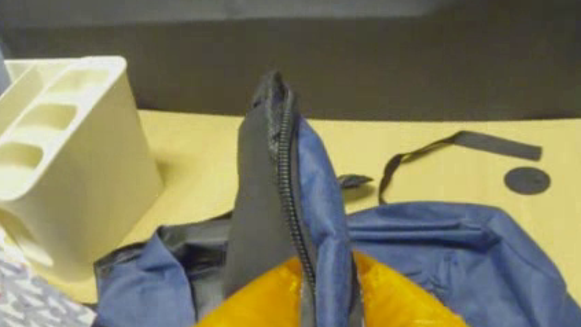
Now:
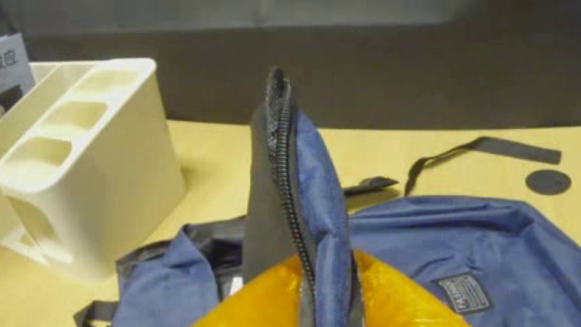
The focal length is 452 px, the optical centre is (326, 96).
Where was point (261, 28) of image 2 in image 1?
[235, 19]
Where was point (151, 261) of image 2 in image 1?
[127, 263]
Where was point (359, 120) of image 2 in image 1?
[334, 111]
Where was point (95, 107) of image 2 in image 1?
[67, 109]
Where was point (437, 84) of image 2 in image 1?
[415, 77]
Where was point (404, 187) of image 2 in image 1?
[379, 184]
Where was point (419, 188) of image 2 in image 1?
[395, 187]
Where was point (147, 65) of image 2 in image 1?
[118, 63]
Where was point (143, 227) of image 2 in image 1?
[119, 228]
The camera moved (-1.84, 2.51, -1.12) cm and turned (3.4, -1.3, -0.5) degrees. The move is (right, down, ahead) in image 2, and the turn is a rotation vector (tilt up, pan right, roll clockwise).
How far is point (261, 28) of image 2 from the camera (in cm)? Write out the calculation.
Match in image 1: (235, 19)
Lens distortion: too large to triangulate
Depth by eye ≈ 63.2 cm
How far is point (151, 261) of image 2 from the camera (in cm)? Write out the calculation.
Match in image 1: (127, 263)
Lens distortion: too large to triangulate
Depth by eye ≈ 36.4 cm
